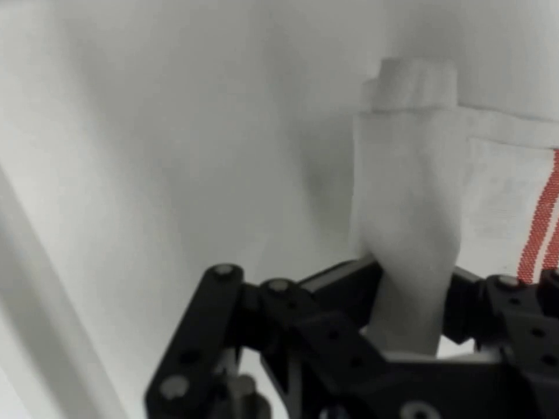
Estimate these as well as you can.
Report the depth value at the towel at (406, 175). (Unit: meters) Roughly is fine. About 0.14 meters.
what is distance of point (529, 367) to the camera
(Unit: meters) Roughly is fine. About 0.08 meters.
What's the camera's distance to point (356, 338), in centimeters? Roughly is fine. About 9 centimeters.
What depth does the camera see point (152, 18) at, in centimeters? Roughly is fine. About 19 centimeters.
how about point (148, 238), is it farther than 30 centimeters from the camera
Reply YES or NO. NO.
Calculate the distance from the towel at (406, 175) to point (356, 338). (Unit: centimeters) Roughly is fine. About 7 centimeters.
